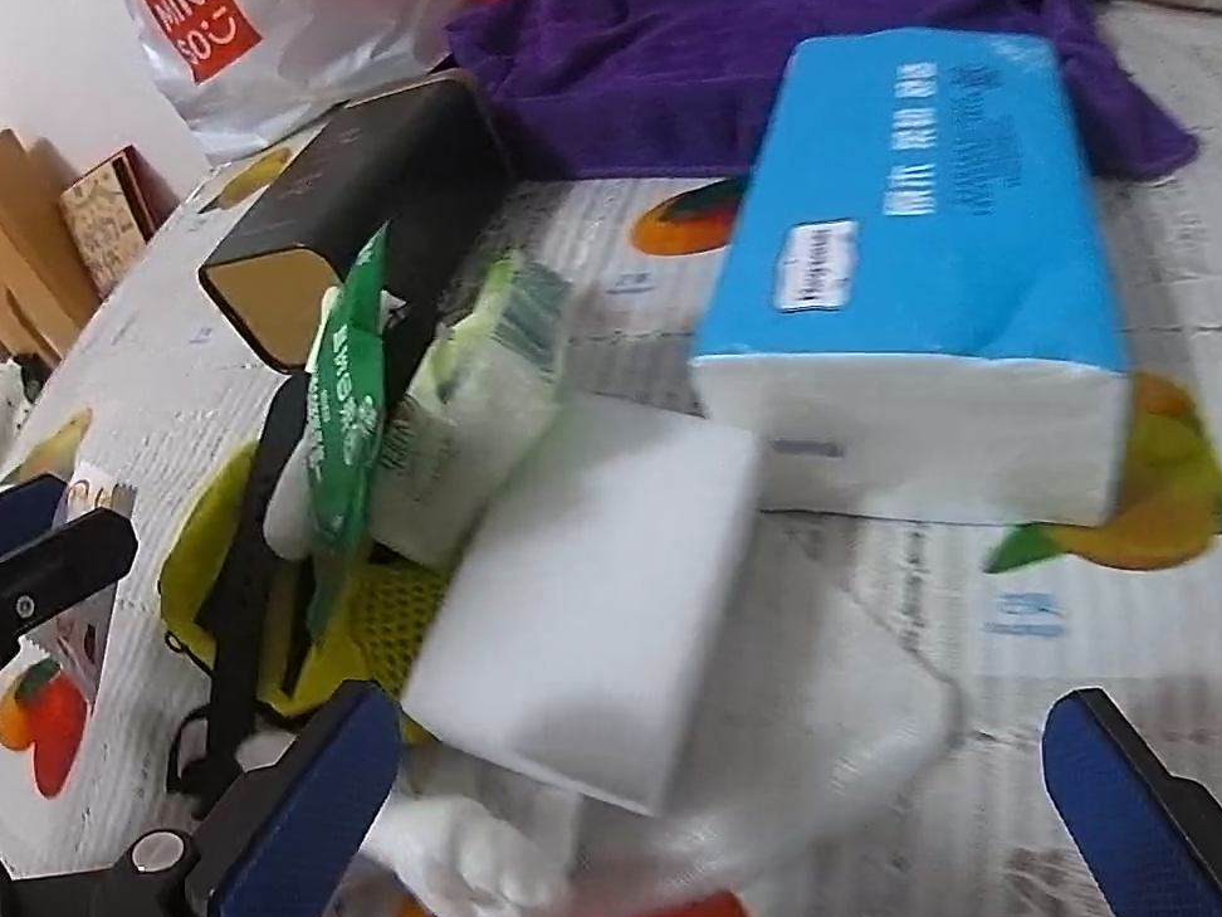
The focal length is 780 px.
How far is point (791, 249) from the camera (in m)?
0.161
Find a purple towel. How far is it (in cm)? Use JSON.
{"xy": [651, 64], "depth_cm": 36.8}
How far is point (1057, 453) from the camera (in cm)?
15.0
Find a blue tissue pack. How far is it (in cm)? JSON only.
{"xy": [917, 332], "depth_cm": 14.1}
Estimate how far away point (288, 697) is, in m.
0.162
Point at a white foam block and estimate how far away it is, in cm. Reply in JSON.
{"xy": [575, 633], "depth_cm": 13.9}
